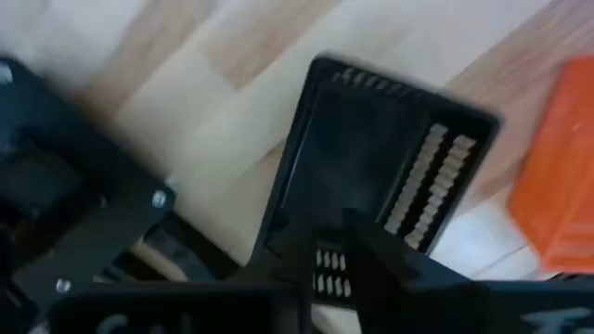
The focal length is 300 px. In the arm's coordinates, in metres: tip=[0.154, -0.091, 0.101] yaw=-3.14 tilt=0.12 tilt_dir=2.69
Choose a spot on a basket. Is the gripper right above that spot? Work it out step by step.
Basket: at (371, 176)
Going straight down, the gripper lands at: (298, 135)
Gap right in the picture ≈ 0.057 m
Gap up in the picture ≈ -0.035 m
Picture right, in the arm's axes = (cos(yaw), sin(yaw)) = (cos(-3.14), sin(-3.14)) = (-1.000, -0.002)
Picture up, in the arm's axes = (-sin(yaw), cos(yaw)) = (0.002, -1.000)
Move = gap right · picture right + gap up · picture up = 0.057 · (-1.000, -0.002) + (-0.035) · (0.002, -1.000) = (-0.057, 0.035) m
New position = tip + move = (0.154, -0.091) + (-0.057, 0.035) = (0.097, -0.056) m
Distance to move = √((-0.057)² + 0.035²) = 0.067 m
Lined up (within 0.02 m)? 0.067 ≥ 0.02, so no
